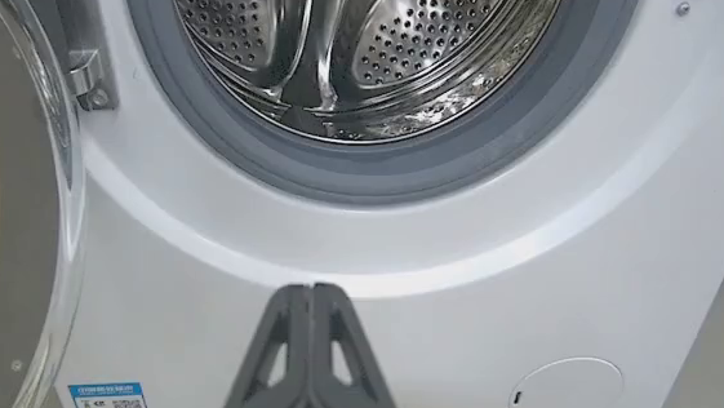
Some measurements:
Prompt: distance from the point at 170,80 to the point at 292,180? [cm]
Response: 11.6 cm

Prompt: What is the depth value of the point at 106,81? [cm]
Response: 43.4 cm

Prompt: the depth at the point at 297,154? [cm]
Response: 49.8 cm

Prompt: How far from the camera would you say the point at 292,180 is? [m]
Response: 0.493 m

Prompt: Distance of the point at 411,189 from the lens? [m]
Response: 0.508 m

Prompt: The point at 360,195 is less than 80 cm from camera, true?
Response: Yes

